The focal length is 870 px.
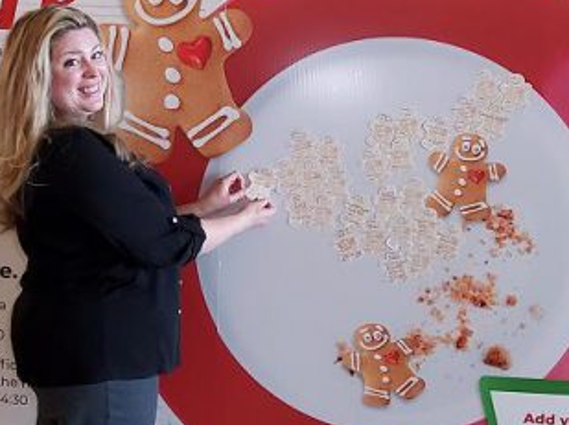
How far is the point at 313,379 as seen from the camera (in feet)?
6.06

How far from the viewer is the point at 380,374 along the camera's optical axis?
1.83m

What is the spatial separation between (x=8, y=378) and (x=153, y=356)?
0.51m

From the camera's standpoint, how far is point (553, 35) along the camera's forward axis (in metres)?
1.71

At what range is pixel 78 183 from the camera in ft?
4.64

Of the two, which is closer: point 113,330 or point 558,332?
point 113,330

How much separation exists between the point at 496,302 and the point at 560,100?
16.9 inches

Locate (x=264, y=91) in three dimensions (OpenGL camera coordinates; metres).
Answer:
(-0.04, 0.25, -1.77)

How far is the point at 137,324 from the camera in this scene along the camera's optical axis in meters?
1.53

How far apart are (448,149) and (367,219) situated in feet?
0.71

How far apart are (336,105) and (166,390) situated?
2.31 feet

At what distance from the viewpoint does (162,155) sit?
70.6 inches

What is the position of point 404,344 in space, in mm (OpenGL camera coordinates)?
(245, -269, -1816)

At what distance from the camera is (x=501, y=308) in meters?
1.80

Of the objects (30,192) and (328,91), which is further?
(328,91)

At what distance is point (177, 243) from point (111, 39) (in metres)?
0.51

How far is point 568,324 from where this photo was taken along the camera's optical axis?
70.7 inches

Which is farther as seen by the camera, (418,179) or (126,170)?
(418,179)

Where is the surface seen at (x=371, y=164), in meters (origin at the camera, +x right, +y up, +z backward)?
(0.18, 0.10, -1.77)

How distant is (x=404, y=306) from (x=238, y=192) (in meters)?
0.41

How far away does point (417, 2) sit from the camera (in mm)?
1714
